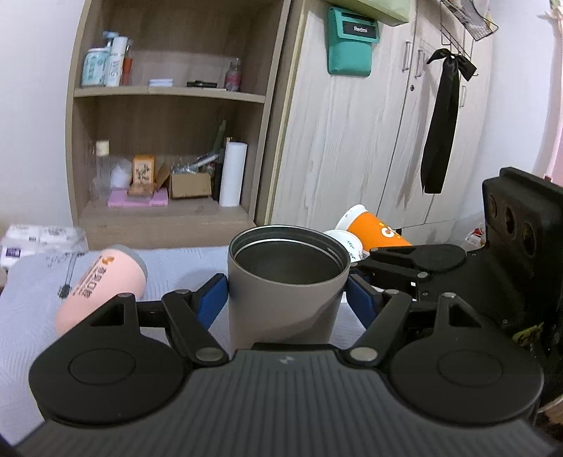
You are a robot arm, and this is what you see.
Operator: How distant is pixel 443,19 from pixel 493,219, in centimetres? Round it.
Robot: roughly 103 cm
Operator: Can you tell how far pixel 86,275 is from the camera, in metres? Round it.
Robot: I'd estimate 0.18 m.
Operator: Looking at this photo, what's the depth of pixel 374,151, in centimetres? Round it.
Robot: Depth: 73 cm.
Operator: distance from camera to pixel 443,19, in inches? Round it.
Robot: Roughly 25 in.
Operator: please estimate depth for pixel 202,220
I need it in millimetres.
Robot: 645 mm.
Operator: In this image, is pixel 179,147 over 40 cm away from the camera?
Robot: yes
